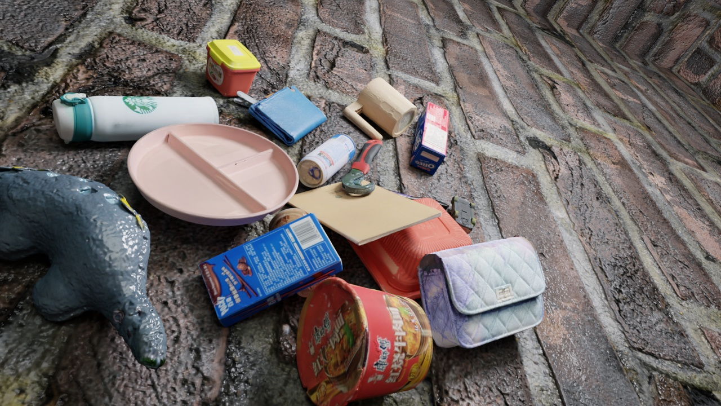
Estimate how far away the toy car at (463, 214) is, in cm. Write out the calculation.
Edges: (466, 198), (466, 232)
Real size ≈ 6.0 cm
Size in the image = 232 - 198 = 34 px
Focal length ≈ 520 px
Distance from the camera = focal length * real size / size in the image = 520 * 6.0 / 34 = 91.8 cm
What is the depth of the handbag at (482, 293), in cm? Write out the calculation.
Edges: (422, 303), (545, 279)
Real size ≈ 17.7 cm
Size in the image = sqrt((545 - 422)^2 + (303 - 279)^2) = 125 px
Distance from the camera = focal length * real size / size in the image = 520 * 17.7 / 125 = 73.6 cm
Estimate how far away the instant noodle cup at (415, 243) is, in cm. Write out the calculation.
Edges: (381, 289), (469, 230)
Real size ≈ 16.2 cm
Size in the image = sqrt((469 - 381)^2 + (289 - 230)^2) = 106 px
Distance from the camera = focal length * real size / size in the image = 520 * 16.2 / 106 = 79.5 cm
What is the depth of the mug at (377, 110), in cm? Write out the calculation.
Edges: (359, 93), (404, 131)
Real size ≈ 12.4 cm
Size in the image = sqrt((404 - 359)^2 + (131 - 93)^2) = 59 px
Distance from the camera = focal length * real size / size in the image = 520 * 12.4 / 59 = 109.3 cm
